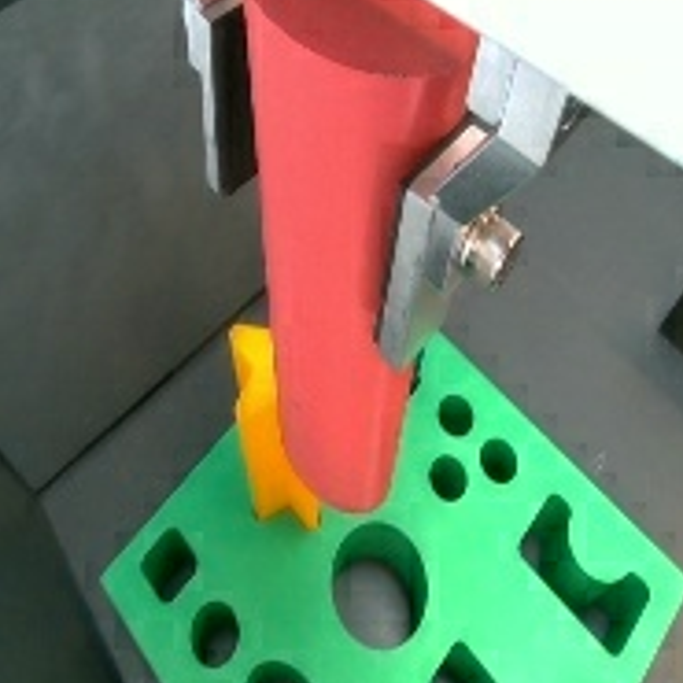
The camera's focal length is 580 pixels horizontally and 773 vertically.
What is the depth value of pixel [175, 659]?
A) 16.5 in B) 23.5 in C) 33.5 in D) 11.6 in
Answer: D) 11.6 in
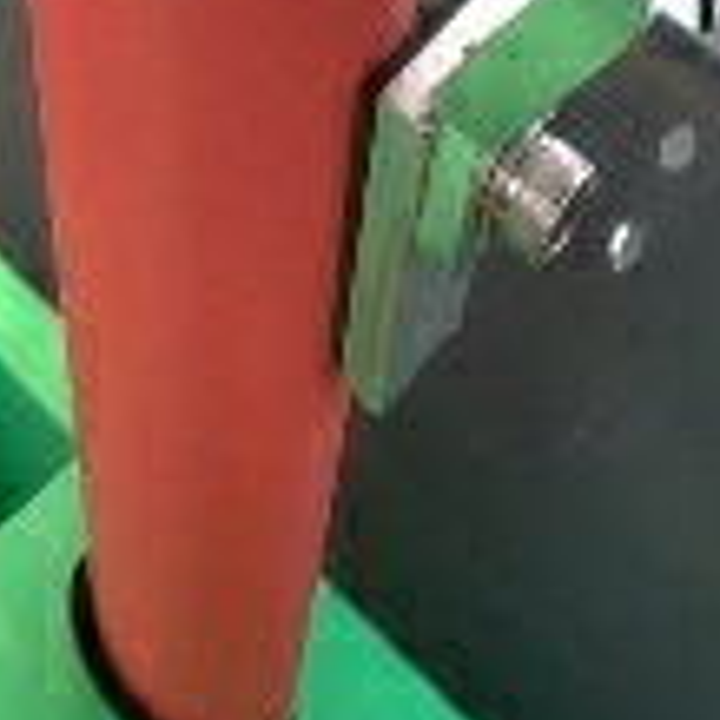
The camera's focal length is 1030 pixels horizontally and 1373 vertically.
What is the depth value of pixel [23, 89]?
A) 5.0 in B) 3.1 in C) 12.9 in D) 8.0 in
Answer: C) 12.9 in
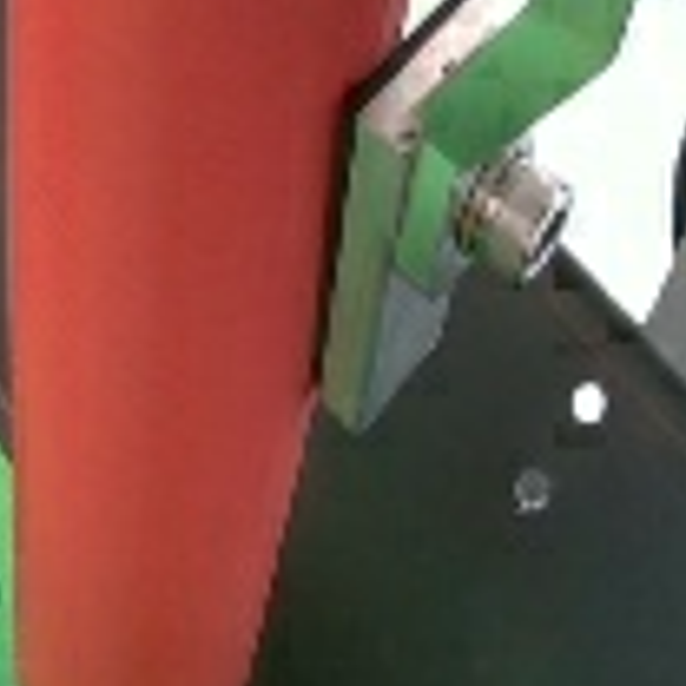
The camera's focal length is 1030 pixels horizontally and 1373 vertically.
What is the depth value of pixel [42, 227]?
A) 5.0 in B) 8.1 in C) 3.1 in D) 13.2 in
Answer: A) 5.0 in
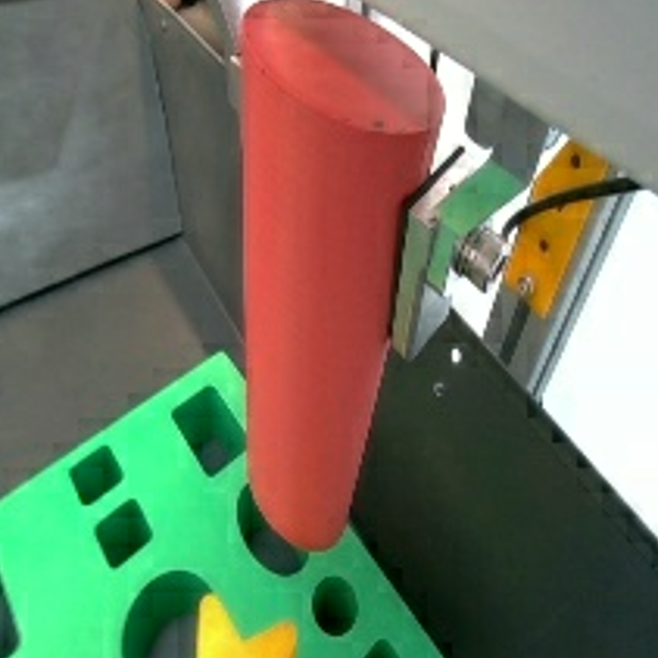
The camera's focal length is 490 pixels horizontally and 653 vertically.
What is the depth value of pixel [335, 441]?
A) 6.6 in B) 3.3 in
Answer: A) 6.6 in
